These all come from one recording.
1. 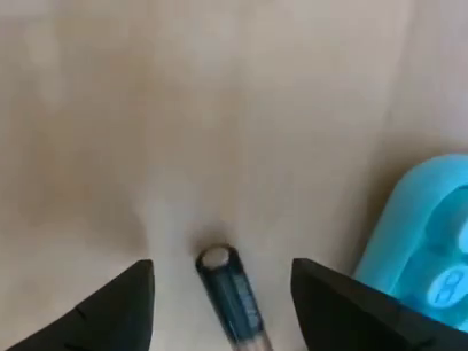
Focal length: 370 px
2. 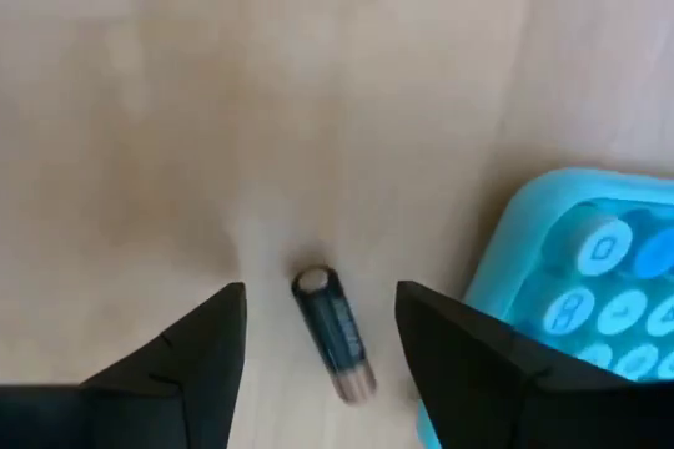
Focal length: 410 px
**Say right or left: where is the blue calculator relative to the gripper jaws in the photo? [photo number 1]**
Right.

